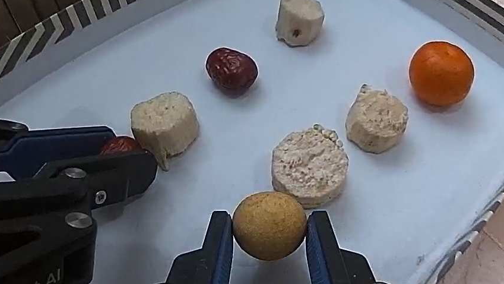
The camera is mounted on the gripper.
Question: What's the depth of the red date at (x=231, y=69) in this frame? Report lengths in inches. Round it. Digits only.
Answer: 7

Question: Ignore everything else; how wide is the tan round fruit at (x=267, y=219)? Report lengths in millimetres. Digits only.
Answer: 24

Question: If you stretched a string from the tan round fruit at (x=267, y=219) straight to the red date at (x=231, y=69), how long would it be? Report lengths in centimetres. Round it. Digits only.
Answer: 9

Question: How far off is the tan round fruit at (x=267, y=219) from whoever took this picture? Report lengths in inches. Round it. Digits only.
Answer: 4

